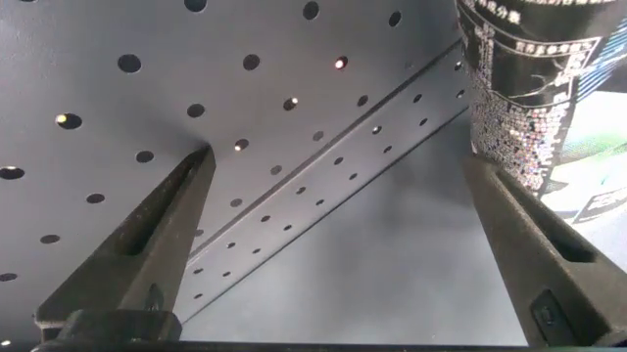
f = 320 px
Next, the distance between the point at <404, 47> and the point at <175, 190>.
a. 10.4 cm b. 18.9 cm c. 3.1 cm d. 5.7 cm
a
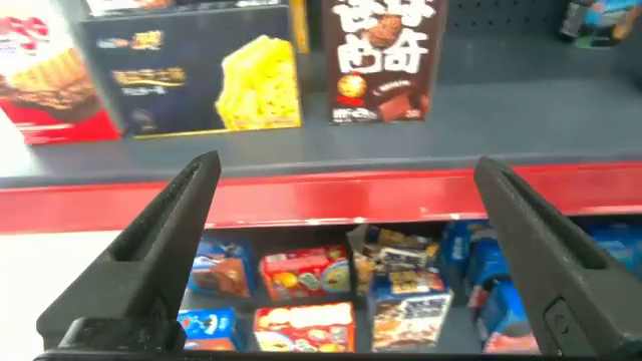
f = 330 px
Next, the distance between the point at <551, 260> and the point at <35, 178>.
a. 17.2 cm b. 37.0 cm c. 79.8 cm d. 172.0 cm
b
